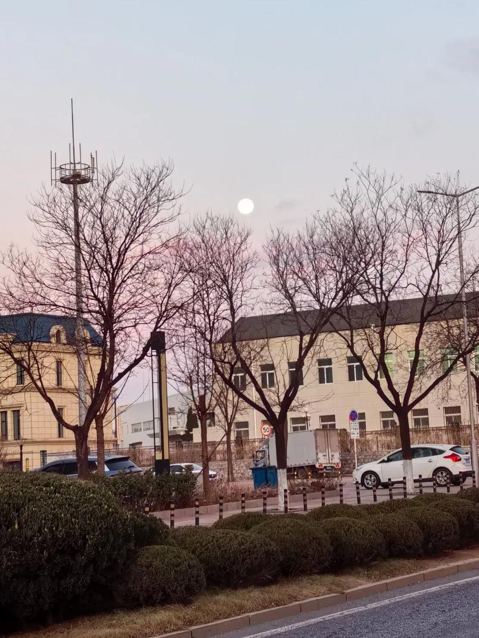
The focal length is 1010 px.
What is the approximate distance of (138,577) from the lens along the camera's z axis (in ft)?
34.9

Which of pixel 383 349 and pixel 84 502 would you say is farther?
pixel 383 349

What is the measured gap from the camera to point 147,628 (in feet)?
32.3

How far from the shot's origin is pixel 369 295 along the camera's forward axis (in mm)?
28493

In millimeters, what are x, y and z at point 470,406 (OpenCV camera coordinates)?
(8236, 3106, 35813)

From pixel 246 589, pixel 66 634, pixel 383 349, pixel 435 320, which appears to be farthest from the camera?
pixel 435 320

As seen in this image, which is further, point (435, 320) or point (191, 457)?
point (191, 457)

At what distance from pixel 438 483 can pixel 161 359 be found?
13.0 metres

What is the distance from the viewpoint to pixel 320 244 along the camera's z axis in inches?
1069

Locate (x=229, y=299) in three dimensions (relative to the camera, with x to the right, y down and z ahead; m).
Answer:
(-0.27, -0.55, 27.94)

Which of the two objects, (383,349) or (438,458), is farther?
(438,458)

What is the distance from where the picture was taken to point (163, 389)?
100 ft

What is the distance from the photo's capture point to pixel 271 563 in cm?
1220

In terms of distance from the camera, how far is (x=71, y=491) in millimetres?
10237

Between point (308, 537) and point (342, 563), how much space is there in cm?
95

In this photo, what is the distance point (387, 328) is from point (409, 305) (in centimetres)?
662

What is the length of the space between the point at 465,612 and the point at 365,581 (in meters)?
2.39

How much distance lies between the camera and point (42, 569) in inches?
384

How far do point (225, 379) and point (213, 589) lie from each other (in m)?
15.0

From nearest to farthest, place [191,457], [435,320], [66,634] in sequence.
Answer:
[66,634], [435,320], [191,457]

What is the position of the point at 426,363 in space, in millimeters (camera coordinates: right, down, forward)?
(11357, 2692, 61140)

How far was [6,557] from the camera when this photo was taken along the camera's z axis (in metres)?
9.56

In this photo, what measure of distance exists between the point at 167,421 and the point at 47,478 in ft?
69.3
